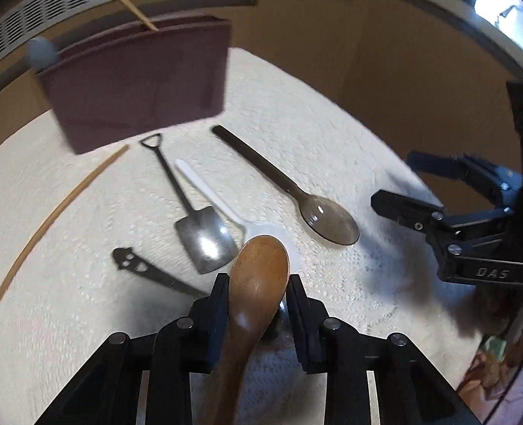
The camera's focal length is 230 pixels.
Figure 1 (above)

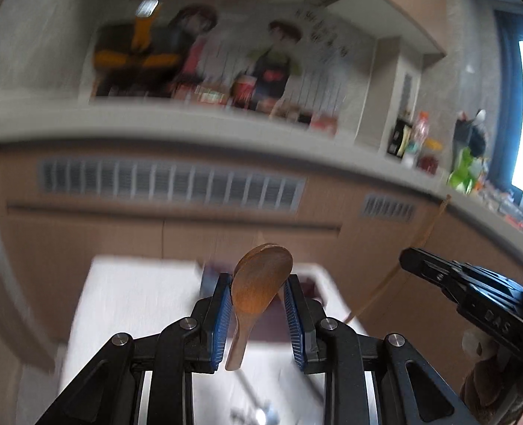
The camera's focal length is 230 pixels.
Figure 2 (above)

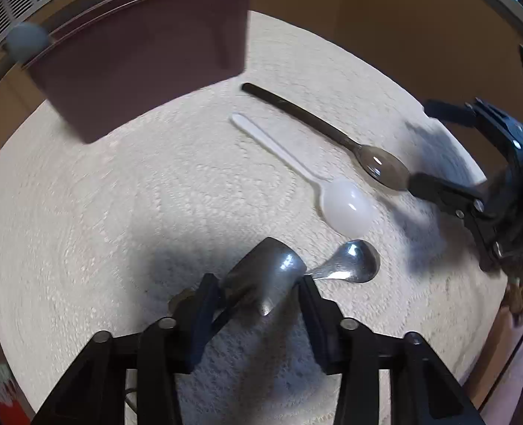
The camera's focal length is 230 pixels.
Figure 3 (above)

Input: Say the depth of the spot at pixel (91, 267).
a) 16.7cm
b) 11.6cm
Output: b) 11.6cm
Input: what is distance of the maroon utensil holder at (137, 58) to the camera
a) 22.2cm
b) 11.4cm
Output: b) 11.4cm
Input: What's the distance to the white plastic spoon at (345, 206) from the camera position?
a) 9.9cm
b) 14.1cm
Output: b) 14.1cm
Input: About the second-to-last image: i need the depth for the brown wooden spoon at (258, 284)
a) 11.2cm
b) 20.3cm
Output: a) 11.2cm
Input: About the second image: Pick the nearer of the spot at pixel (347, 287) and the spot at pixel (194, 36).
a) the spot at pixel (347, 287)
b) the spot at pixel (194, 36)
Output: b) the spot at pixel (194, 36)
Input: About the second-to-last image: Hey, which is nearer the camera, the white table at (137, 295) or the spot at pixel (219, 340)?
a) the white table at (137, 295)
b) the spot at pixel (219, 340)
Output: b) the spot at pixel (219, 340)
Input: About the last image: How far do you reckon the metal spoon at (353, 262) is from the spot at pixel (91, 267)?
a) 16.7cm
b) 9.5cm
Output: a) 16.7cm
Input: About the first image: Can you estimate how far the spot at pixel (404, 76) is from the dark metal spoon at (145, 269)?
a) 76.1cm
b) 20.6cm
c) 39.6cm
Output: a) 76.1cm
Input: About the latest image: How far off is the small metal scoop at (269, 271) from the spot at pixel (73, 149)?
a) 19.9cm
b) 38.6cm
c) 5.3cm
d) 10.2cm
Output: a) 19.9cm
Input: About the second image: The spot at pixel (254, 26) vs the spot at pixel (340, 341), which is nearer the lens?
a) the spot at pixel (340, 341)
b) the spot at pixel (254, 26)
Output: a) the spot at pixel (340, 341)
